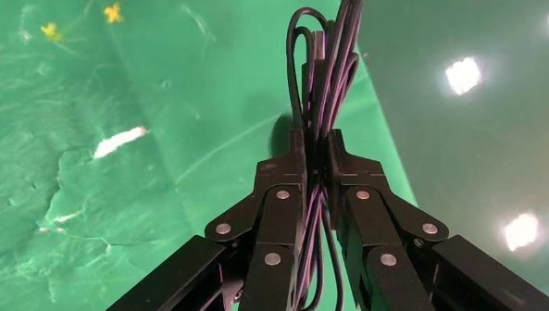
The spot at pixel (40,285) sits 328 mm from the camera.
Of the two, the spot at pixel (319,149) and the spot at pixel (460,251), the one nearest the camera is the spot at pixel (460,251).
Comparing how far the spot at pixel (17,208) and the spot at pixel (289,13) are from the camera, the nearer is the spot at pixel (17,208).
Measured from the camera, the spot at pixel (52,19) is 338 mm away.
